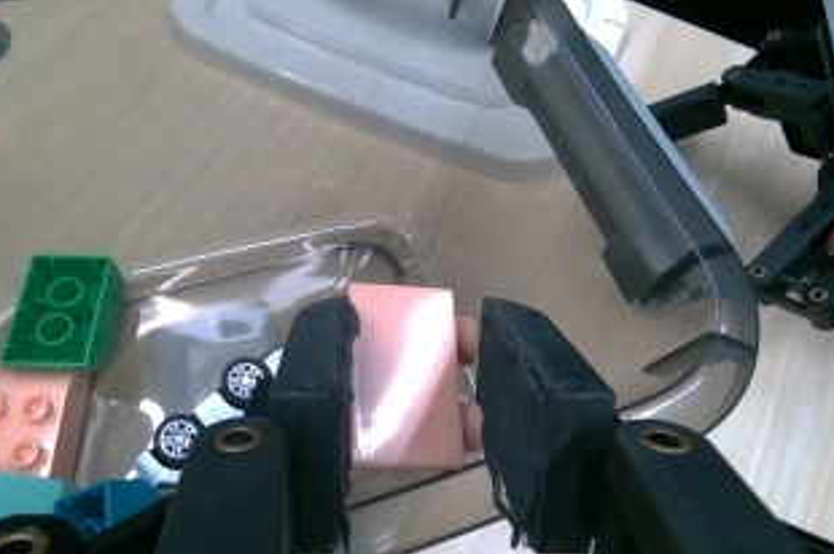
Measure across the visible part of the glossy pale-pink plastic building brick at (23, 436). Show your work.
True size ≈ 3.7 cm
Endpoints: (20, 472), (30, 373)
Size in pixels = sqrt((30 - 20)^2 + (472 - 373)^2) = 100 px
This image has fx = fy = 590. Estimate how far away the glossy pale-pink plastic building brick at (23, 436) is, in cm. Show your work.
Distance = focal length * true size / size in pixels = 590 * 3.7 / 100 = 21.8 cm
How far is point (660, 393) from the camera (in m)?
0.115
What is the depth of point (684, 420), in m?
0.111
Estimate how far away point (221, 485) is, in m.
0.064
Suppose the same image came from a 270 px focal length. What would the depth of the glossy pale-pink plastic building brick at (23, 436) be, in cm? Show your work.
Distance = focal length * true size / size in pixels = 270 * 3.7 / 100 = 10.0 cm
